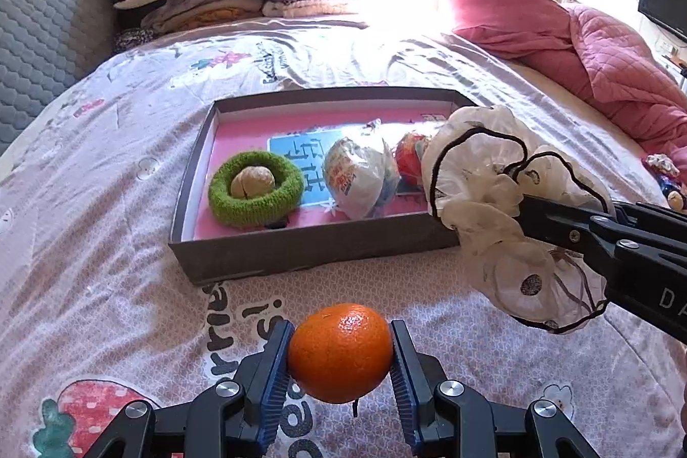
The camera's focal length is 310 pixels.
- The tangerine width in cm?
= 3.6
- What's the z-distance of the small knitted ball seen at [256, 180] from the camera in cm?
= 21.0
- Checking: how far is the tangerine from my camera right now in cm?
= 9.4
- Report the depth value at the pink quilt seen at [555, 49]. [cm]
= 56.6
